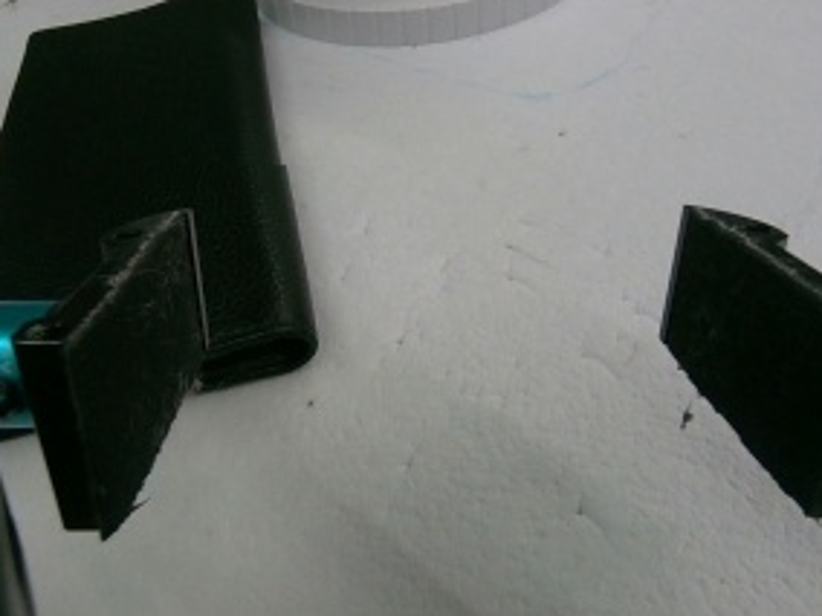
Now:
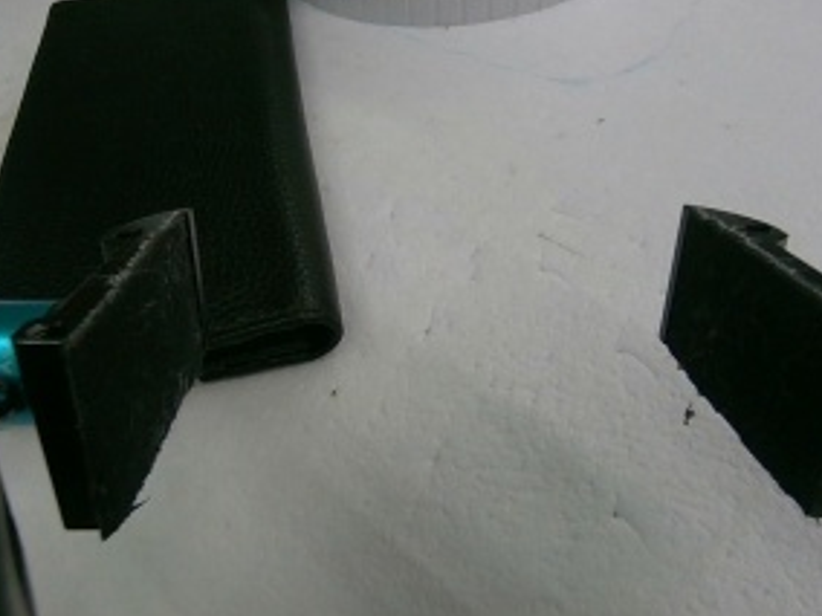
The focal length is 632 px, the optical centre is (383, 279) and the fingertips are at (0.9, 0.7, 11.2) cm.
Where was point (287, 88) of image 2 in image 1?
[260, 110]
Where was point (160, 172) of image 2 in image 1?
[139, 193]
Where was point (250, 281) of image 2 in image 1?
[227, 298]
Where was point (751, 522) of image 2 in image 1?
[707, 515]
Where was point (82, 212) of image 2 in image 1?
[64, 234]
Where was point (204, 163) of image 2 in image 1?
[181, 184]
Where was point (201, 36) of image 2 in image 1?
[175, 61]
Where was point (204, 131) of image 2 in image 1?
[180, 154]
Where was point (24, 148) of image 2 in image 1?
[7, 173]
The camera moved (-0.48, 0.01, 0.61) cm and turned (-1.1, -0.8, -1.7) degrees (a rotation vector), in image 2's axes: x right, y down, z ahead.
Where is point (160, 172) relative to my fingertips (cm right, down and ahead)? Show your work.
Match in image 1: (139, 193)
Lens distortion: small
Corrected for the turn = (139, 193) rotated by (1.1, 0.8, 1.7) degrees = (151, 174)
Shift in x = 151 − 160 = -9 px, too small to triangulate
Depth ≈ 17.6 cm
Right of the camera = (x − centre x) × depth / focal length = (160 − 383) × 17.6 / 632 = -6.2 cm
Down from the camera = (y − centre y) × depth / focal length = (172 − 279) × 17.6 / 632 = -3.0 cm
From the fingertips = (right, down, depth) − fingertips = (-6.2, -3.0, 17.6) − (0.9, 0.7, 11.2) = (-7.1, -3.7, 6.4) cm
Is that point where the fingertips would close? no
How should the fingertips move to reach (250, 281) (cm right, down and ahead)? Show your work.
Match in image 1: (227, 298)
Lens distortion: small
Corrected for the turn = (227, 298) rotated by (1.1, 0.8, 1.7) degrees = (236, 281)
Shift in x = 236 − 250 = -14 px
Pixels from centre = 236 − 383 = -147 px
Depth = (focal length × move right − pixels from centre × move ahead) / shift = (632 × (-0.48) − (-147) × 0.61) / (-14) = (-303.36 − (-89.67)) / (-14) = -213.69 / (-14) = 15.3 cm
Right of the camera = (x − centre x) × depth / focal length = (250 − 383) × 15.3 / 632 = -3.2 cm
Down from the camera = (y − centre y) × depth / focal length = (281 − 279) × 15.3 / 632 = 0.0 cm
From the fingertips = (right, down, depth) − fingertips = (-3.2, 0.0, 15.3) − (0.9, 0.7, 11.2) = (-4.1, -0.7, 4.1) cm
Is that point where the fingertips would close? no
